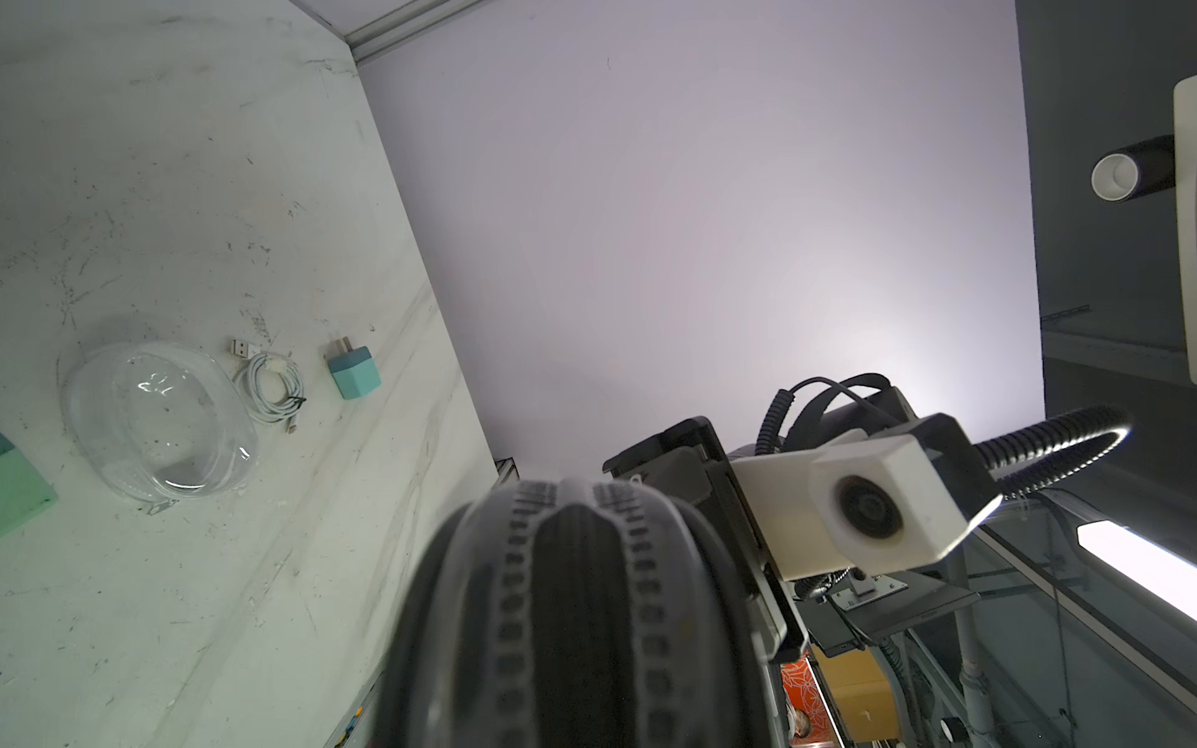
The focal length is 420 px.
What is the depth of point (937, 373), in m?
0.722
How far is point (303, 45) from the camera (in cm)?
55.1
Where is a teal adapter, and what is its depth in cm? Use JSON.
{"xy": [355, 369], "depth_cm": 45.8}
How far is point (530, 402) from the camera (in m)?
0.825
